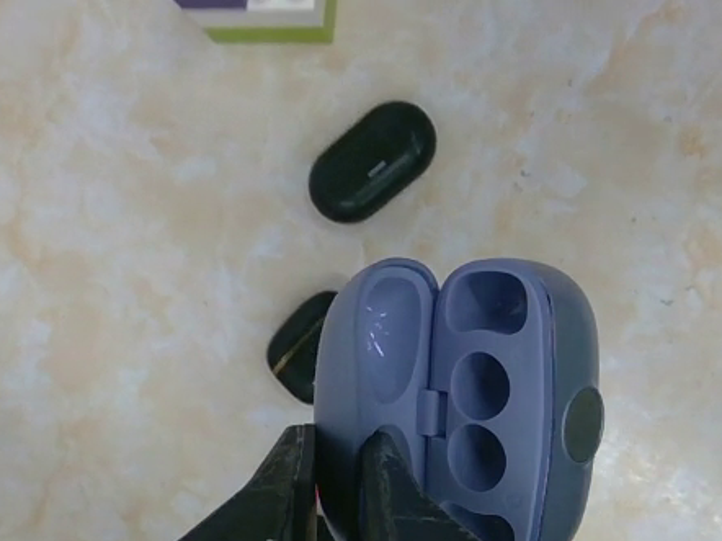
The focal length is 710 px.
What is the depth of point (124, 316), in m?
0.384
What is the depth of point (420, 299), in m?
0.140
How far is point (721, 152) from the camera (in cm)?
31.6
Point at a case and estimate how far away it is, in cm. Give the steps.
Position in the image: (456, 368)
Opposite edges: (315, 413), (601, 416)
Apparent size = sqrt((601 - 315)**2 + (416 - 413)**2) = 286 px
Actual size ~ 5.6 cm
Depth = focal length * actual size / apparent size = 710 * 5.6 / 286 = 13.9 cm
